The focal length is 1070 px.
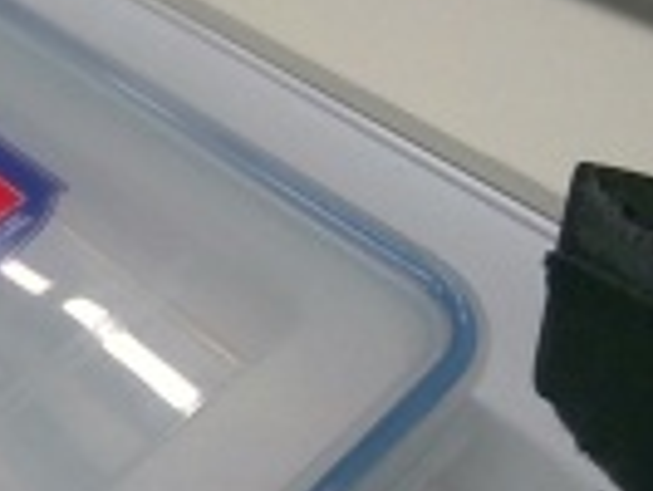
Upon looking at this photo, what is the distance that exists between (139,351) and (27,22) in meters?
0.099

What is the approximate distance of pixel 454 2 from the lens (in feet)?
1.151

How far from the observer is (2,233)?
0.197 meters

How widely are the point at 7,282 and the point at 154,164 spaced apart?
0.041 meters

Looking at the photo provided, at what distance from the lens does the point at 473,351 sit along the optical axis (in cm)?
19.5

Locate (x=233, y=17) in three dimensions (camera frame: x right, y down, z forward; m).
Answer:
(-0.030, -0.072, 0.340)

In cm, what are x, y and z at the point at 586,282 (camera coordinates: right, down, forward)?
(2.0, 0.3, 9.6)

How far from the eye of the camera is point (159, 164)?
0.215 meters

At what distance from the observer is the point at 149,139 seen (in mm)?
219

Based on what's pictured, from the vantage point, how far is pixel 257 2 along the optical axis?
34.5cm

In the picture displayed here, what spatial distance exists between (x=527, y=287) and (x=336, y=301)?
0.105 meters

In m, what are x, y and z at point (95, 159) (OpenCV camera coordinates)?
(-0.047, -0.017, 0.214)

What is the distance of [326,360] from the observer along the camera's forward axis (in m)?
0.188

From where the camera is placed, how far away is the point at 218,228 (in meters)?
0.205

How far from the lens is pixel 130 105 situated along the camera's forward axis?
0.226 m

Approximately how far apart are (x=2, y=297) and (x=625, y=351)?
0.409 ft

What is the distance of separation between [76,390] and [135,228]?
3.8 centimetres

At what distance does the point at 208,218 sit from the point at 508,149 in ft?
0.405
